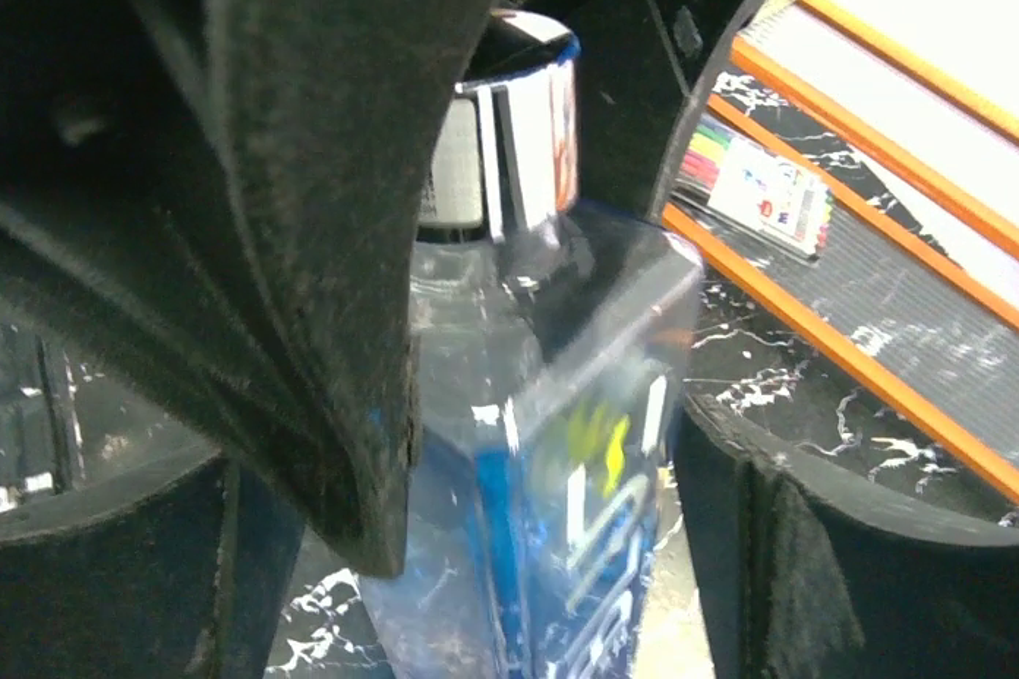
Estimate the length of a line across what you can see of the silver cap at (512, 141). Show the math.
Actual size ~ 3.4 cm
Edges: (489, 237), (544, 17)
Size in the image = sqrt((544 - 489)**2 + (237 - 17)**2) = 227 px
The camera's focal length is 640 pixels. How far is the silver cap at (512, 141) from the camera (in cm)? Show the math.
Depth = focal length * actual size / size in the image = 640 * 3.4 / 227 = 9.6 cm
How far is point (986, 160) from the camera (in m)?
0.403
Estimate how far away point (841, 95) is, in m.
0.396
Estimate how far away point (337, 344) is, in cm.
5.8
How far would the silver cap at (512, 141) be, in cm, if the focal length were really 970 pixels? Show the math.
Depth = focal length * actual size / size in the image = 970 * 3.4 / 227 = 14.5 cm
